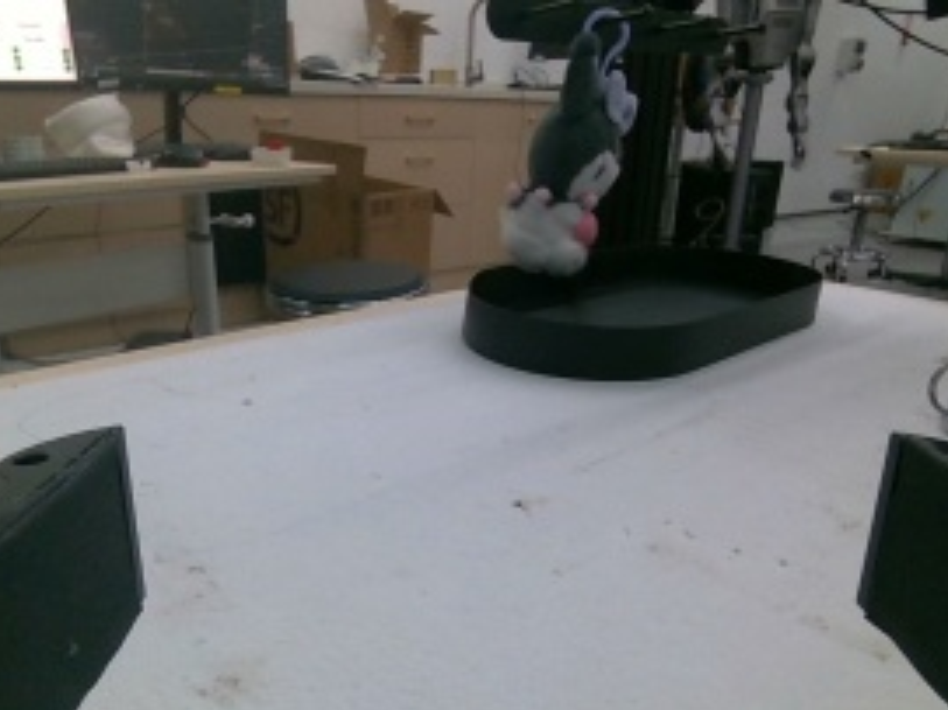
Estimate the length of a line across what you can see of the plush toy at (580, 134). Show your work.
Physical size ≈ 14.3 cm
Edges: (532, 271), (610, 51)
Apparent size = √((610 - 532)² + (271 - 51)²) = 233 px
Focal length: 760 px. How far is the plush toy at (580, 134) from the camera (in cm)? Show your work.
Depth = focal length × physical size / apparent size = 760 × 14.3 / 233 = 46.6 cm
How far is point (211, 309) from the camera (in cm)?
208.2
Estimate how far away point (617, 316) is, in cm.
53.1
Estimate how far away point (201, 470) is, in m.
0.30
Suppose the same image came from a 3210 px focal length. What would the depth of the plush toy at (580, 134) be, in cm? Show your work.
Depth = focal length × physical size / apparent size = 3210 × 14.3 / 233 = 197.0 cm
